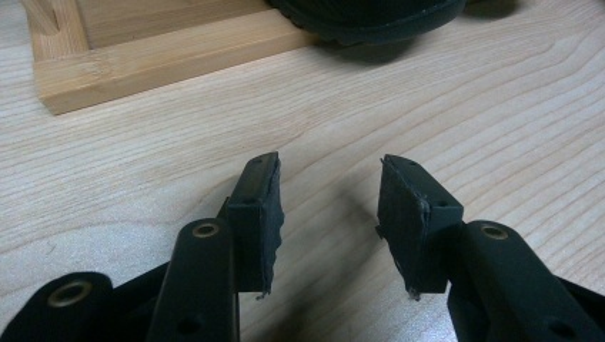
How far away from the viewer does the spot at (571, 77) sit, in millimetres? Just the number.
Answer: 163
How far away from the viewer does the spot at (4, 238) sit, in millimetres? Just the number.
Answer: 98
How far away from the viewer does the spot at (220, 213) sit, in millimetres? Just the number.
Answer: 82
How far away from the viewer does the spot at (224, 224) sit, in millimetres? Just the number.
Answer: 69
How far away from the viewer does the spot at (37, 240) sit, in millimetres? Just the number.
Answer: 98
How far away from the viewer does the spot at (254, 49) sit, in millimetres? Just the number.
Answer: 142
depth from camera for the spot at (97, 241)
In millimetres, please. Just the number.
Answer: 100
